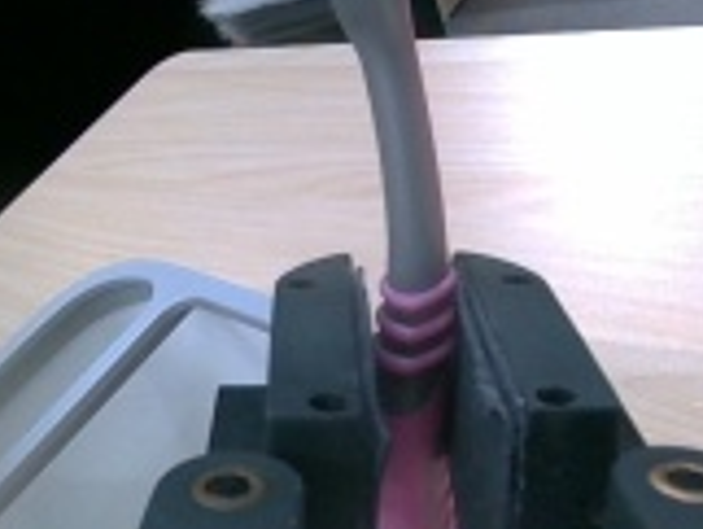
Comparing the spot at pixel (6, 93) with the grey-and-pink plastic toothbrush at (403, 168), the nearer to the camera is the grey-and-pink plastic toothbrush at (403, 168).
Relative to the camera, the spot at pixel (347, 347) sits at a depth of 8.8 cm.
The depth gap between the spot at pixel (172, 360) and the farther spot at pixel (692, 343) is 7.1 cm.
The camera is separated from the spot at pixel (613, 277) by 31.2 cm.
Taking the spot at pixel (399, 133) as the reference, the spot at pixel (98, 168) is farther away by 45.6 cm.
